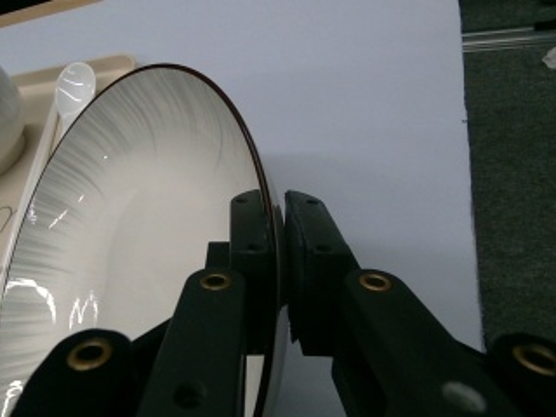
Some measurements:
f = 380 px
400 mm: is the spot at pixel 330,179 farther than that from the camera?
A: Yes
B: No
-> B
How far away from the viewer does the spot at pixel 504,202 sit?
A: 2607 mm
B: 850 mm
C: 1489 mm
D: 486 mm
-> B
Camera distance of the spot at pixel 65,33?
A: 424 mm
B: 833 mm
C: 216 mm
D: 110 mm
-> A
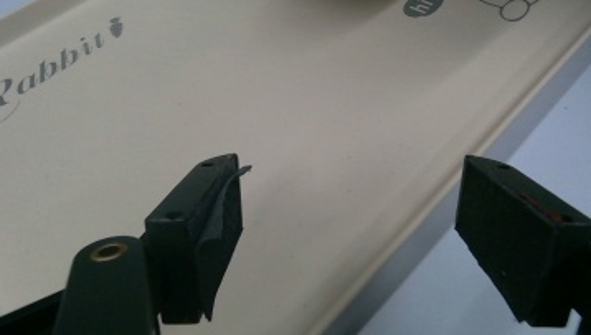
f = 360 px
31 mm: is the spot at pixel 517,309 farther than that from the camera?
A: Yes
B: No
-> A
How far away from the viewer does the spot at pixel 108,4 sit?
A: 47 mm
B: 81 mm
C: 140 mm
D: 242 mm
-> D
Camera distance of the spot at pixel 438,12?
A: 411 mm
B: 836 mm
C: 100 mm
D: 202 mm
-> D
